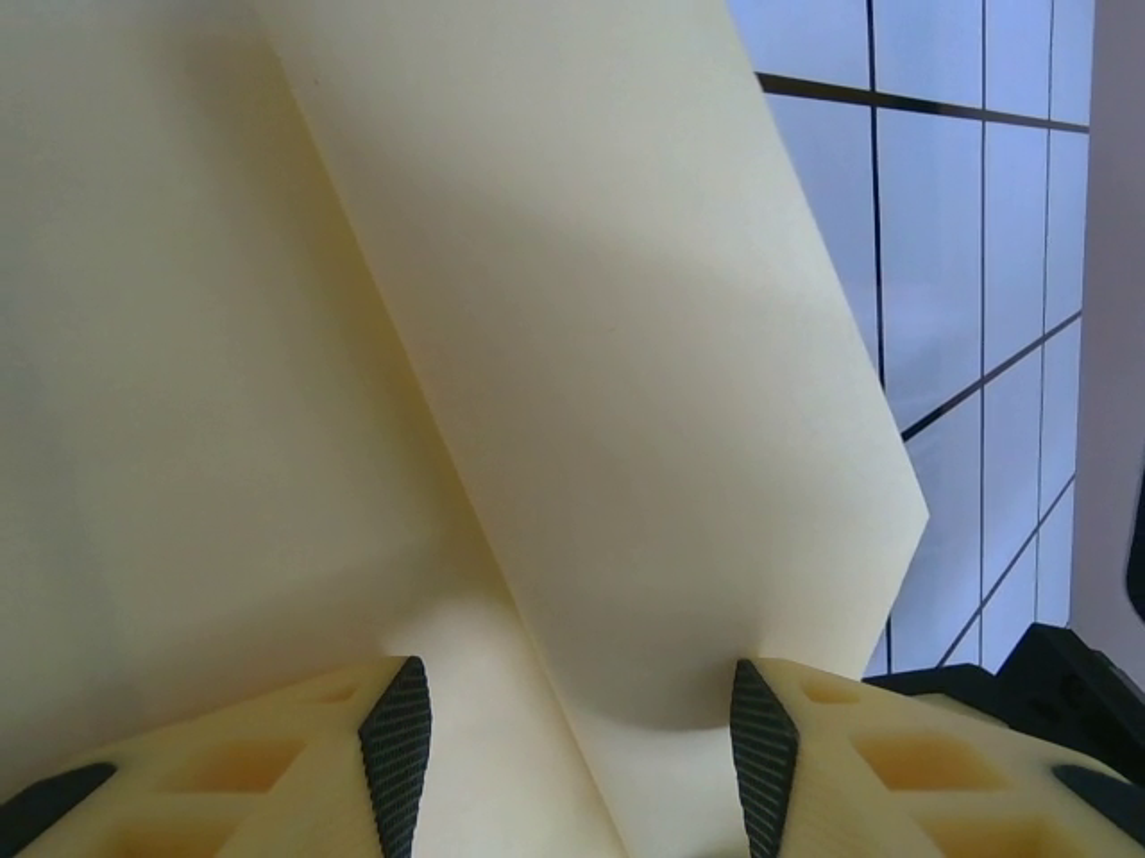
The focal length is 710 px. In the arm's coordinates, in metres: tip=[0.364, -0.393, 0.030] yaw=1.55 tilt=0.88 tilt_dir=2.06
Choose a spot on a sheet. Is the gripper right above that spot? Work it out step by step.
Sheet: at (591, 360)
Spot straight below the gripper: (479, 649)
Offset right in the picture ~ 0.000 m
Offset up in the picture ~ 0.044 m
Picture right, in the arm's axes = (cos(yaw), sin(yaw)) = (cos(1.55), sin(1.55)) = (0.021, 1.000)
Picture up, in the arm's axes = (-sin(yaw), cos(yaw)) = (-1.000, 0.021)
Move = offset right * picture right + offset up * picture up = 0.000 * (0.021, 1.000) + 0.044 * (-1.000, 0.021) = (-0.044, 0.001) m
Goal = tip + move = (0.364, -0.393) + (-0.044, 0.001) = (0.320, -0.392) m
Distance to move = sqrt((-0.044)**2 + 0.001**2) = 0.044 m
Lined up (within 0.02 m)? 0.044 >= 0.02, so no
